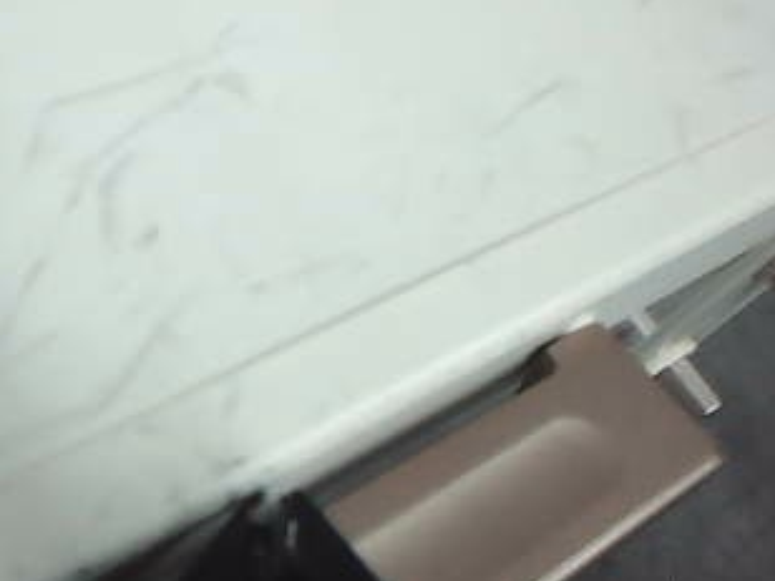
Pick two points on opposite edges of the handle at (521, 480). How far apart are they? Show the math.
Physical size: about 2.3 cm
Edge pixels: (475, 417), (584, 565)
Size in pixels = sqrt((584 - 475)^2 + (565 - 417)^2) = 184 px
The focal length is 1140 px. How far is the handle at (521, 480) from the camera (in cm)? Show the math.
Distance = focal length * physical size / size in pixels = 1140 * 2.3 / 184 = 14.2 cm
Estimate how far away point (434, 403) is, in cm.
14.8
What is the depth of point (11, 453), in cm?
12.1
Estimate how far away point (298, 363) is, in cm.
13.7
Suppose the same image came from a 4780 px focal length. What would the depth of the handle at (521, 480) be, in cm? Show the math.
Distance = focal length * physical size / size in pixels = 4780 * 2.3 / 184 = 59.8 cm
